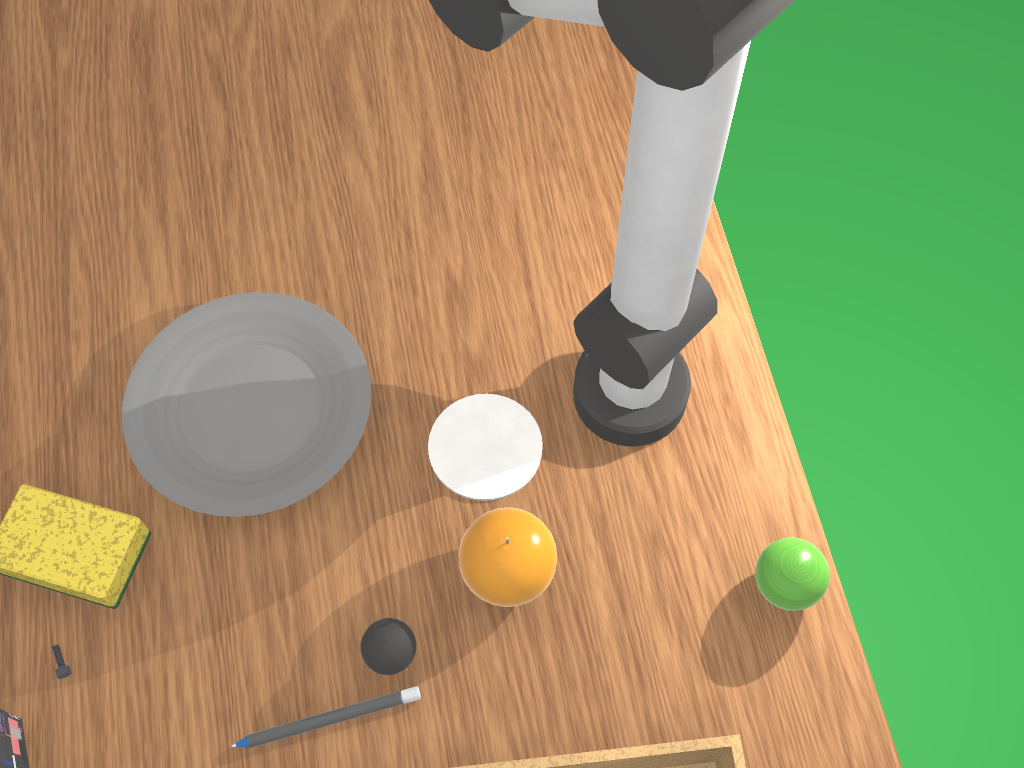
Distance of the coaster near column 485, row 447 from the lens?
0.978 m
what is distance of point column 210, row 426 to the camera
0.987 m
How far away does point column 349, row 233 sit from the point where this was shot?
1.079 m
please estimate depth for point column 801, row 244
1.962 m
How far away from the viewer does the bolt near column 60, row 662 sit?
0.894 m
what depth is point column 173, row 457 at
0.968 m
